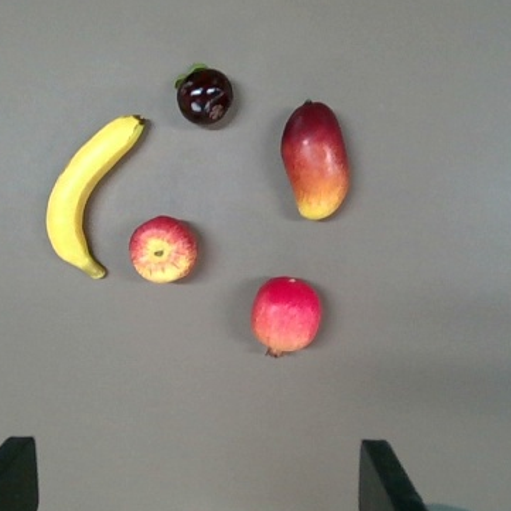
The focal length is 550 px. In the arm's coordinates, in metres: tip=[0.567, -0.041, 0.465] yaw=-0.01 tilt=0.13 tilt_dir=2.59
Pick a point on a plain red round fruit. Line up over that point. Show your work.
Plain red round fruit: pixel (286, 314)
Going straight down, the gripper lands at: (268, 312)
Gap right in the picture ~ 0.018 m
Gap up in the picture ~ -0.003 m
Picture right, in the arm's axes = (cos(yaw), sin(yaw)) = (cos(-0.01), sin(-0.01)) = (1.000, -0.010)
Picture up, in the arm's axes = (-sin(yaw), cos(yaw)) = (0.010, 1.000)
Move = gap right * picture right + gap up * picture up = 0.018 * (1.000, -0.010) + (-0.003) * (0.010, 1.000) = (0.018, -0.003) m
Goal = tip + move = (0.567, -0.041) + (0.018, -0.003) = (0.585, -0.044) m
Distance to move = sqrt(0.018**2 + (-0.003)**2) = 0.018 m
Lined up to begin with (within 0.02 m)? 0.018 < 0.02, so yes
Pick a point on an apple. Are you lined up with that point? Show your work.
Apple: pixel (164, 249)
Going straight down, the gripper lands at: (268, 312)
Gap right in the picture ~ -0.108 m
Gap up in the picture ~ 0.067 m
Picture right, in the arm's axes = (cos(yaw), sin(yaw)) = (cos(-0.01), sin(-0.01)) = (1.000, -0.010)
Picture up, in the arm's axes = (-sin(yaw), cos(yaw)) = (0.010, 1.000)
Move = gap right * picture right + gap up * picture up = -0.108 * (1.000, -0.010) + 0.067 * (0.010, 1.000) = (-0.107, 0.068) m
Goal = tip + move = (0.567, -0.041) + (-0.107, 0.068) = (0.460, 0.027) m
Distance to move = sqrt((-0.107)**2 + 0.068**2) = 0.127 m
Lined up (within 0.02 m)? 0.127 >= 0.02, so no
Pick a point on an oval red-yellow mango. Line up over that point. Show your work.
Oval red-yellow mango: pixel (314, 160)
Going straight down, the gripper lands at: (268, 312)
Gap right in the picture ~ 0.050 m
Gap up in the picture ~ 0.155 m
Picture right, in the arm's axes = (cos(yaw), sin(yaw)) = (cos(-0.01), sin(-0.01)) = (1.000, -0.010)
Picture up, in the arm's axes = (-sin(yaw), cos(yaw)) = (0.010, 1.000)
Move = gap right * picture right + gap up * picture up = 0.050 * (1.000, -0.010) + 0.155 * (0.010, 1.000) = (0.052, 0.154) m
Goal = tip + move = (0.567, -0.041) + (0.052, 0.154) = (0.619, 0.113) m
Distance to move = sqrt(0.052**2 + 0.154**2) = 0.163 m
Lined up to begin with (within 0.02 m)? 0.163 >= 0.02, so no
